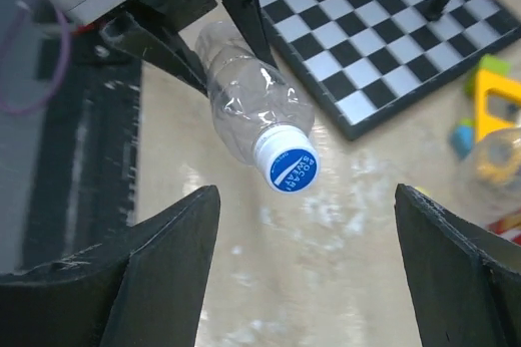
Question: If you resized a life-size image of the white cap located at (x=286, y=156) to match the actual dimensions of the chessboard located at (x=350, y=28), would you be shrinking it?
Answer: no

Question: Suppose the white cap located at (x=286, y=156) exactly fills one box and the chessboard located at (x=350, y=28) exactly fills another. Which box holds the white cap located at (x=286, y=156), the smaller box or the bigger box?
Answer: the smaller box

